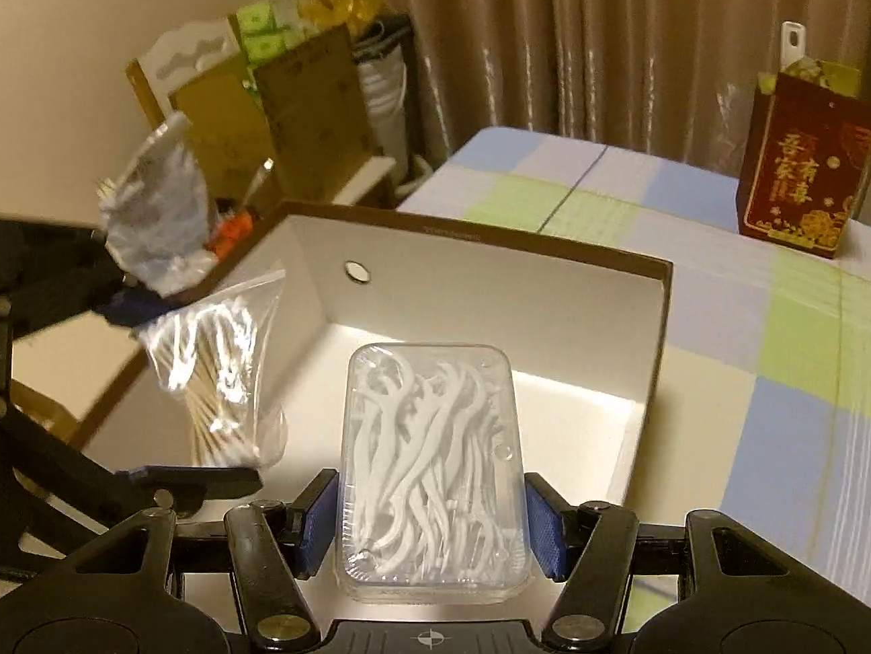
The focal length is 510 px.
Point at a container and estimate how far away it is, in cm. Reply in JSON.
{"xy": [433, 526], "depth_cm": 11.8}
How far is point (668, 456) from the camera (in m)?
0.275
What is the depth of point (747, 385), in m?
0.294
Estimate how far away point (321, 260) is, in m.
0.321
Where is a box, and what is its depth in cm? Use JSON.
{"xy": [810, 137], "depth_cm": 29.0}
